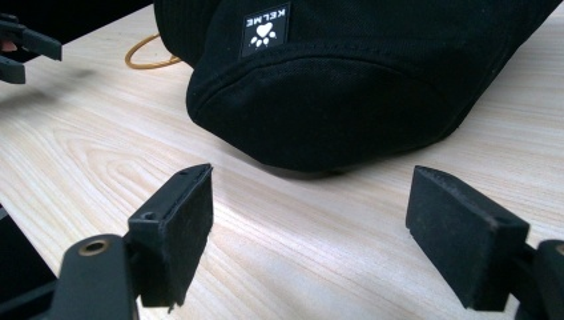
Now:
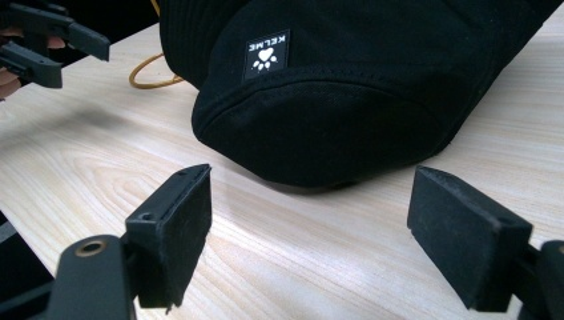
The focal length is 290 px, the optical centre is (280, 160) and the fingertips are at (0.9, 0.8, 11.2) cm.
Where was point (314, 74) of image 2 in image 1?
[316, 50]
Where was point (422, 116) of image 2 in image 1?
[431, 97]
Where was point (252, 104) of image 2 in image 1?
[248, 83]
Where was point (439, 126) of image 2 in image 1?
[448, 107]
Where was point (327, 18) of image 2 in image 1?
out of view
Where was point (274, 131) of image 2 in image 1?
[272, 112]
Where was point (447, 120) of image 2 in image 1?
[457, 102]
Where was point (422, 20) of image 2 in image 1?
out of view
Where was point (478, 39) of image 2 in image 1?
[495, 12]
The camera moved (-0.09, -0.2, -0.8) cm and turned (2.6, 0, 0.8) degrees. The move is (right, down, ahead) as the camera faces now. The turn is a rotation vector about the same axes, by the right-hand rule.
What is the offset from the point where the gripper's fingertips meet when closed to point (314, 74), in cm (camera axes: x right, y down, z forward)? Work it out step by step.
In image 1: (316, 50)
Lens distortion: small
Without the rotation = (316, 50) rotated by (-2.6, 0, -0.8) degrees = (314, 64)
Parallax in y = 64 − 74 = -10 px
Pixels from centre = 64 − 160 = -96 px
Depth = (focal length × move down − pixels from centre × move ahead) ÷ parallax = (290 × (-0.2) − (-96) × (-0.8)) ÷ (-10) = (-58 − 76.8) ÷ (-10) = -134.8 ÷ (-10) = 13.5 cm
Right of the camera = (x − centre x) × depth ÷ focal length = (314 − 280) × 13.5 ÷ 290 = 1.6 cm
Down from the camera = (y − centre y) × depth ÷ focal length = (74 − 160) × 13.5 ÷ 290 = -4.0 cm
Offset = (right, down, depth) − fingertips = (1.6, -4.0, 13.5) − (0.9, 0.8, 11.2) = (0.7, -4.8, 2.3) cm
If I closed now, would that point be between the fingertips? no
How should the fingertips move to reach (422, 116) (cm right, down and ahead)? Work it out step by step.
In image 1: (431, 97)
Lens distortion: small
Without the rotation = (431, 97) rotated by (-2.6, 0, -0.8) degrees = (429, 109)
Parallax in x = 429 − 422 = 7 px, too small to triangulate
Depth ≈ 14.1 cm
Right of the camera = (x − centre x) × depth ÷ focal length = (422 − 280) × 14.1 ÷ 290 = 6.9 cm
Down from the camera = (y − centre y) × depth ÷ focal length = (116 − 160) × 14.1 ÷ 290 = -2.1 cm
Offset = (right, down, depth) − fingertips = (6.9, -2.1, 14.1) − (0.9, 0.8, 11.2) = (6.0, -2.9, 2.9) cm
If I closed now, would that point be between the fingertips? no
